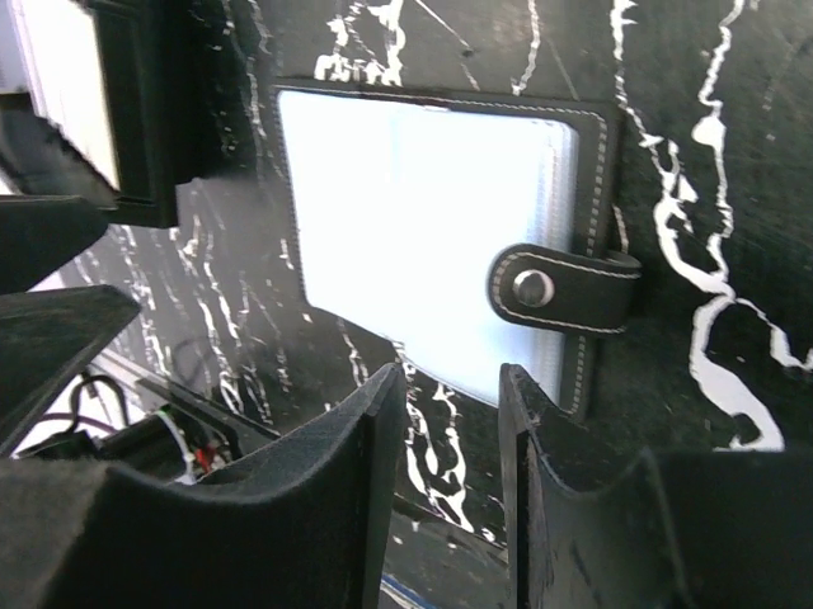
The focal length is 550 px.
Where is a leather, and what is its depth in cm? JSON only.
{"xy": [586, 307], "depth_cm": 14.8}
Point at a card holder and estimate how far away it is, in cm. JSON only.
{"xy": [564, 235], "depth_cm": 16.1}
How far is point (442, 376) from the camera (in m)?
0.22
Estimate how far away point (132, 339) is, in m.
0.52
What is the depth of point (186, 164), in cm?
29.2
